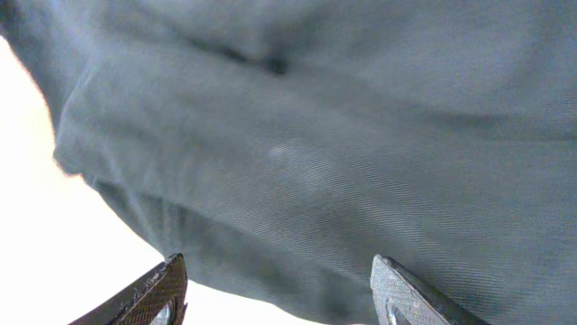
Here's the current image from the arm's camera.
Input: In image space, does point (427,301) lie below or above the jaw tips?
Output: below
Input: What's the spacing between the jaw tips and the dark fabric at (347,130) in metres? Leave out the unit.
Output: 0.077
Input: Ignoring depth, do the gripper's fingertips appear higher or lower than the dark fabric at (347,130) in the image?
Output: lower
